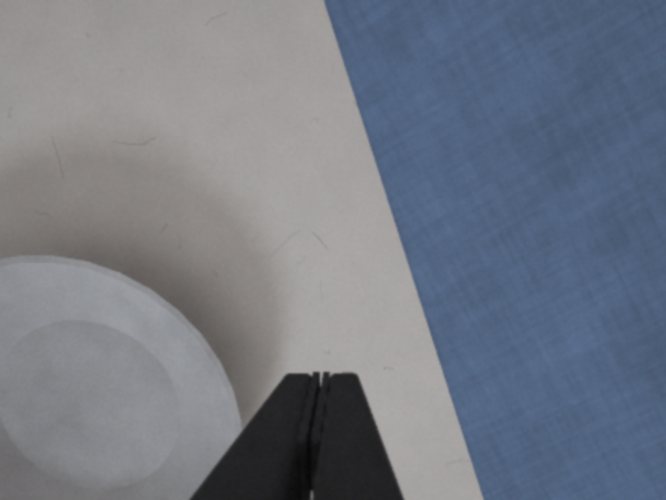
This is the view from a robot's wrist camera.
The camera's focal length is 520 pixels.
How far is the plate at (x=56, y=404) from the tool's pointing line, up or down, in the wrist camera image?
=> 5.7 centimetres down
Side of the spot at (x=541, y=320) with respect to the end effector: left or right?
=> right
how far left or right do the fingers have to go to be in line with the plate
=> 13.5 centimetres left
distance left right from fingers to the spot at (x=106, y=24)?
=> 9.3 centimetres left
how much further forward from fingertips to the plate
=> about 11.1 centimetres
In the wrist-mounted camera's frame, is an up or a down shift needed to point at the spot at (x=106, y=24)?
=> up
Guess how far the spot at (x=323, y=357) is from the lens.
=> about 23.7 centimetres
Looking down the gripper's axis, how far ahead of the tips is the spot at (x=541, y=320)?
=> about 11.0 centimetres
